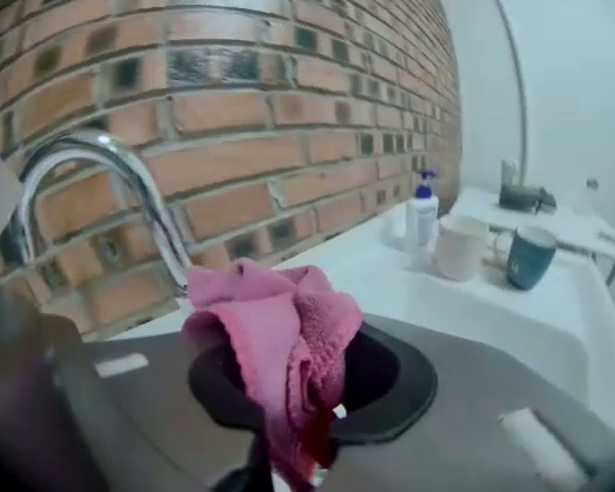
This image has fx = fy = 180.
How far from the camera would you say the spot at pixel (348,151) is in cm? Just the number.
29.2
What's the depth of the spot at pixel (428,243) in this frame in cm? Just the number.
31.9
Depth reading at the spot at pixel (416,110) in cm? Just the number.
38.0
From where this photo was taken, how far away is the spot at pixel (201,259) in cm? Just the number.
21.6
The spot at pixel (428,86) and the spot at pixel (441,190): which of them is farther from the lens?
spot at pixel (441,190)
